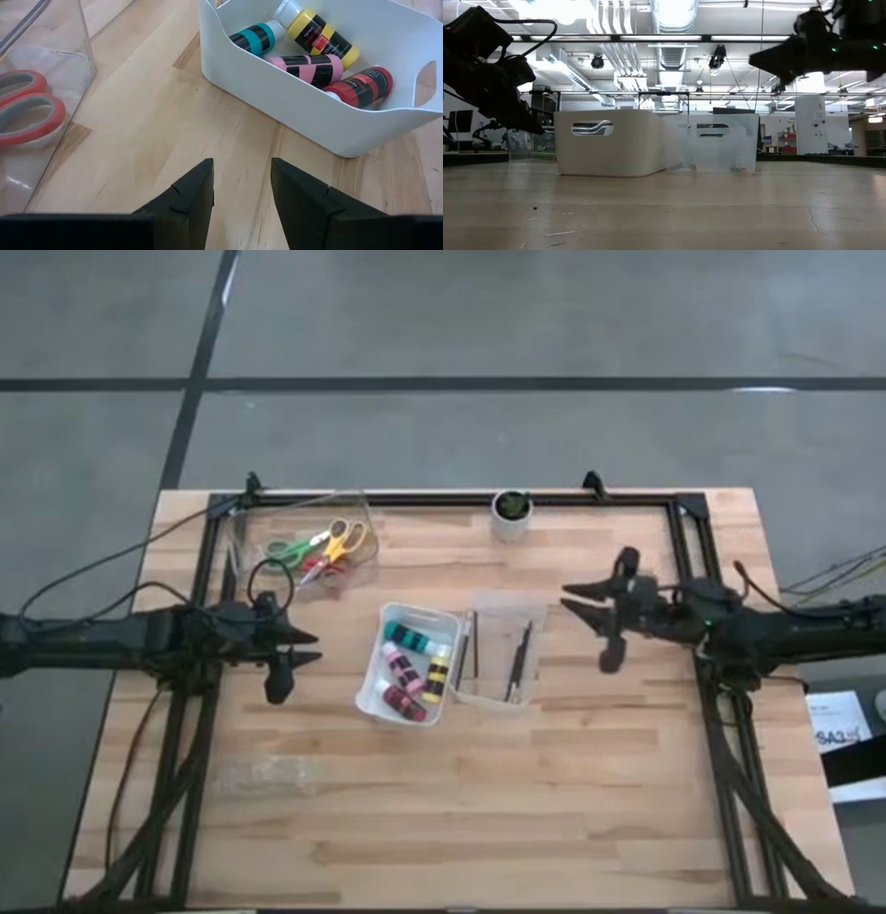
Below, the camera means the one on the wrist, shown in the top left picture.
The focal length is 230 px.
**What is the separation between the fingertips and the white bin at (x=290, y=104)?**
9.3 cm

